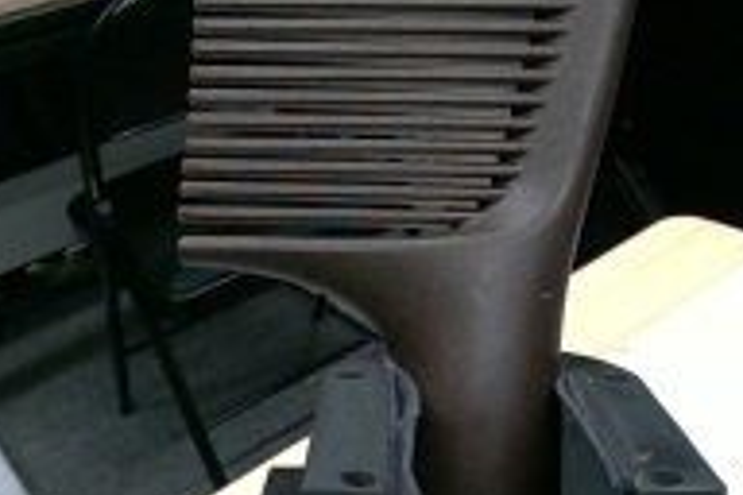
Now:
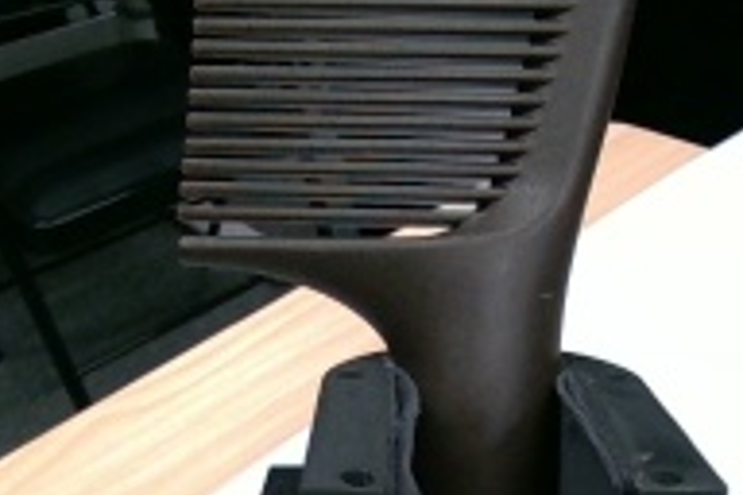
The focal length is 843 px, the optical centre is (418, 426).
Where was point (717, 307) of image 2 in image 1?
out of view
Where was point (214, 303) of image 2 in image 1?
[324, 359]
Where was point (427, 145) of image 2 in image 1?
moved
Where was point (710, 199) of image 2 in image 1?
out of view
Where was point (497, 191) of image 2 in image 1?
moved
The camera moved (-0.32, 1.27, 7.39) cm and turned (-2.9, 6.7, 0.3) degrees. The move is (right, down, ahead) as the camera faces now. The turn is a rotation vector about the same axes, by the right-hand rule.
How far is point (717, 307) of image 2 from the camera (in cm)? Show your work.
Match in image 1: out of view, so can't triangulate
Depth ≈ 36.7 cm
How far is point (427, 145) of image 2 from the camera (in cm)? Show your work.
Match in image 1: it moved, so can't triangulate
Depth ≈ 10.0 cm
